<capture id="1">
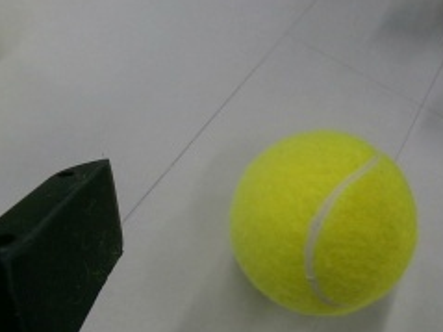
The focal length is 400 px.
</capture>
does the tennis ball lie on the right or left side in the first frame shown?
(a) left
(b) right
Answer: b
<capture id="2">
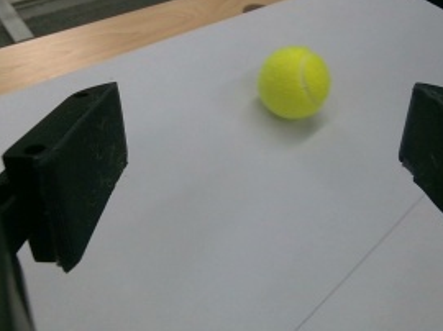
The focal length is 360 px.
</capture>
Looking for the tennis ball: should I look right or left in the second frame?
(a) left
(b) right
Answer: b
